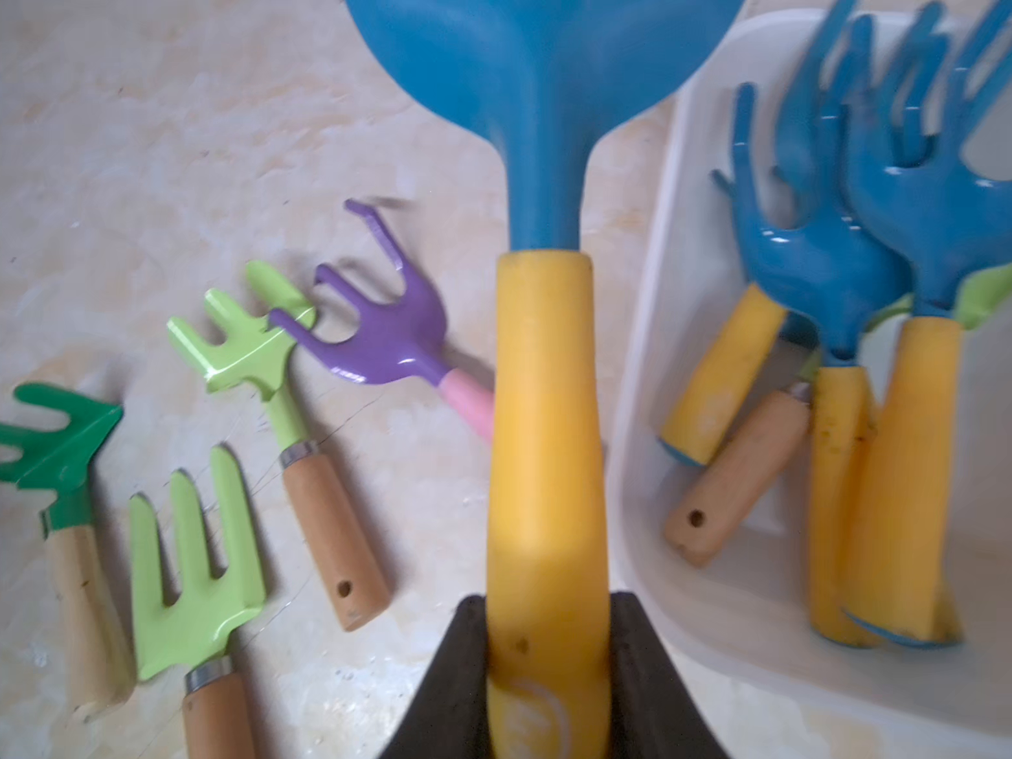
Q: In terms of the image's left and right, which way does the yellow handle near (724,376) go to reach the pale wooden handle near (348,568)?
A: Left
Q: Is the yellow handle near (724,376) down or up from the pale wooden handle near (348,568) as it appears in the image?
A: Up
